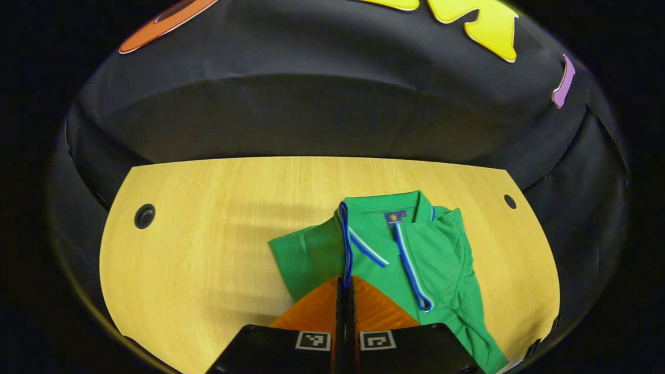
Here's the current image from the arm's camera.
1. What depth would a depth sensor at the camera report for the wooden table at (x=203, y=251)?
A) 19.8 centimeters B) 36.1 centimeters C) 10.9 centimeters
A) 19.8 centimeters
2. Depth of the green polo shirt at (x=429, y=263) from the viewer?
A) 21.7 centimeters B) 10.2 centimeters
A) 21.7 centimeters
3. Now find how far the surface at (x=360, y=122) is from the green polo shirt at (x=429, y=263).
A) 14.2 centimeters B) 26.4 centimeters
B) 26.4 centimeters
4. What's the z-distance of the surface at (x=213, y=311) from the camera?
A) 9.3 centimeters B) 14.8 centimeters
B) 14.8 centimeters
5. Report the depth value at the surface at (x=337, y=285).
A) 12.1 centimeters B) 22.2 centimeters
A) 12.1 centimeters
